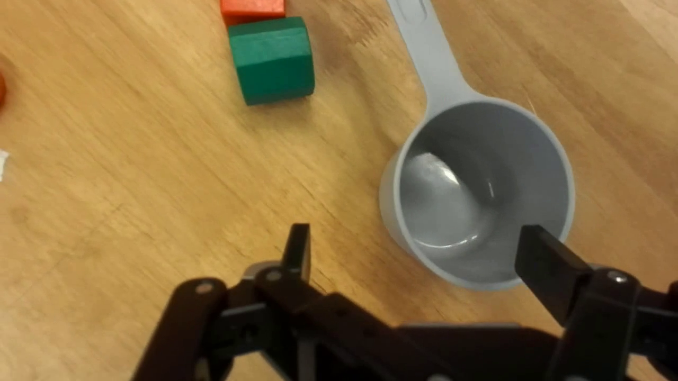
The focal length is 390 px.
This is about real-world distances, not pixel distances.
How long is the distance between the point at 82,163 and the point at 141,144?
0.03 metres

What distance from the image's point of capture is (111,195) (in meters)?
0.21

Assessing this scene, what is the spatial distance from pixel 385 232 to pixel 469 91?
92mm

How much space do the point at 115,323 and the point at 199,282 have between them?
5.26 inches

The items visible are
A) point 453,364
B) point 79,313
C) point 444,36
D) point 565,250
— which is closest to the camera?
point 453,364

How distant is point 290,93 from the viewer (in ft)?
0.66

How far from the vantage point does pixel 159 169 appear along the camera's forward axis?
0.21 meters

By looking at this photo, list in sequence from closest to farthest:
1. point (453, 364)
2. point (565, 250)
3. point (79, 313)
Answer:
point (453, 364)
point (565, 250)
point (79, 313)

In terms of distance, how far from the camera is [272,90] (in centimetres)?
19.5

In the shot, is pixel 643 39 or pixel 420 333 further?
pixel 643 39

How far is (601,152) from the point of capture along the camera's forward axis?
0.811ft

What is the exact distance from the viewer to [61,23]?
0.687 ft

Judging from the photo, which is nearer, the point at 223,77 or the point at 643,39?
the point at 223,77

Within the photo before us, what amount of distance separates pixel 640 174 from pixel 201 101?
0.28 m

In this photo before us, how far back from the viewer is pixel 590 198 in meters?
0.24

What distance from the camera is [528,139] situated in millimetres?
188

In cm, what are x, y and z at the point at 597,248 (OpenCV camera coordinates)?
(16.0, 3.5, 24.3)

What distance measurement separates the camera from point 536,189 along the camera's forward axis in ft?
0.64

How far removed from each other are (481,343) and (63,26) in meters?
0.25

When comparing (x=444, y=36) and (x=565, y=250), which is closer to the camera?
(x=565, y=250)

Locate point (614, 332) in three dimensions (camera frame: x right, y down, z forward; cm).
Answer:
(6.0, 3.1, 8.5)

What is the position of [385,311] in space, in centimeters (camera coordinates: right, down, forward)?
(2.6, 6.9, 22.4)

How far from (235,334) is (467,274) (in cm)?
11.4
